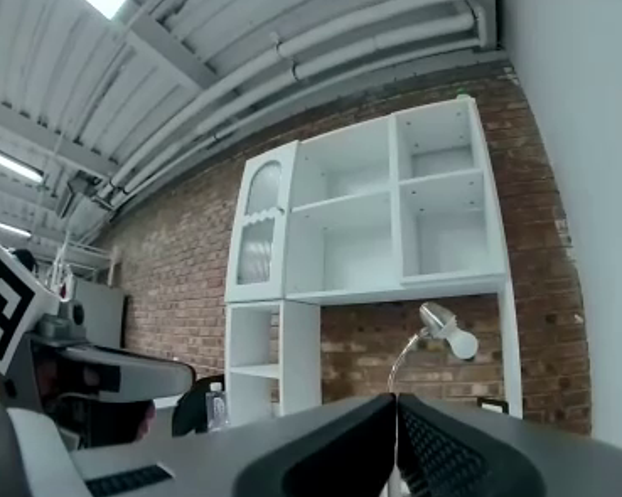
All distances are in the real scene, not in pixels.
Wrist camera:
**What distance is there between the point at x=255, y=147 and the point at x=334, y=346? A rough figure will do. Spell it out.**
one thousand four hundred sixty-six millimetres

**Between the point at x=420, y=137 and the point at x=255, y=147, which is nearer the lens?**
the point at x=420, y=137

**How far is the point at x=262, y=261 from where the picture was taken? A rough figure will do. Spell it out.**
nine hundred seventy-one millimetres

